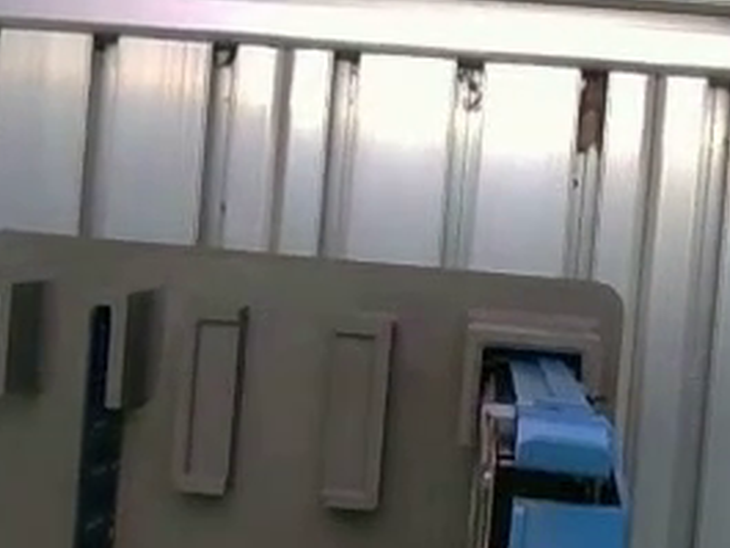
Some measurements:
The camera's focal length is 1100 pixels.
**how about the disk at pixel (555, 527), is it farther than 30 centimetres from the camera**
No

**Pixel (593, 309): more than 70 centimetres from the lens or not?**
No

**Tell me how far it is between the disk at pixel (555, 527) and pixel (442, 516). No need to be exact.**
~16 centimetres

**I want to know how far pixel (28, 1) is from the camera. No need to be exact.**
~37 centimetres

